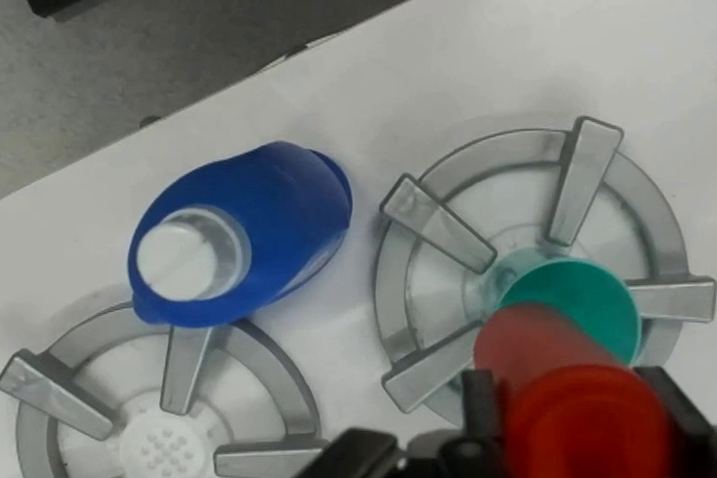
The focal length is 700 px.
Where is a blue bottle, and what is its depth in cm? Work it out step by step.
Location: (239, 234)
Opposite edges: (213, 163), (262, 307)
Size in the image = √((262 − 213)² + (307 − 163)²) = 152 px
Physical size ≈ 4.3 cm
Depth = focal length × physical size / size in the image = 700 × 4.3 / 152 = 19.8 cm
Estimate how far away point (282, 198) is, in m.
0.21
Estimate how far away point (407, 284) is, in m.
0.30
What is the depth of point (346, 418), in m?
0.31
